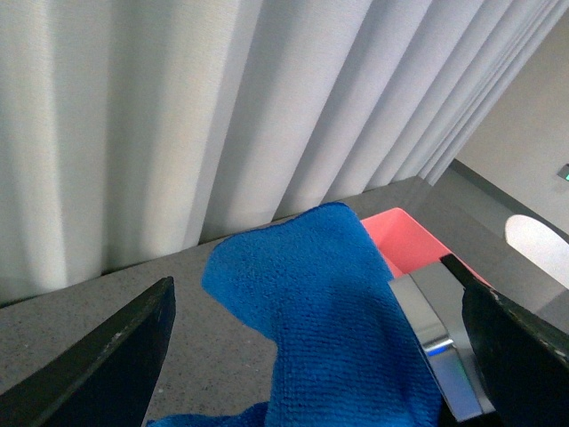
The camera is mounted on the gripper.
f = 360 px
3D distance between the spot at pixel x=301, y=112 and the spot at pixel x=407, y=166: 60.3 cm
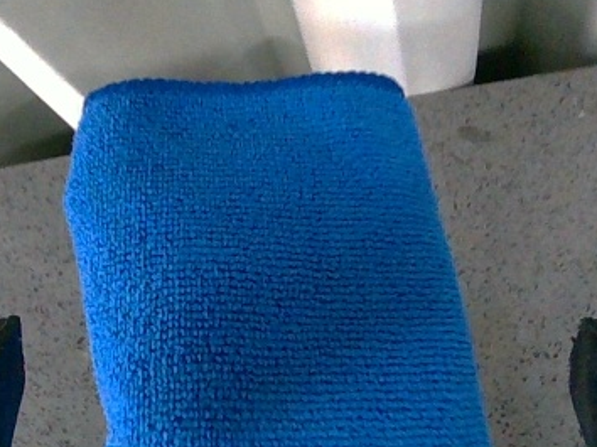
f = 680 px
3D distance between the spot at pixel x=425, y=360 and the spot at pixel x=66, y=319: 22.5 cm
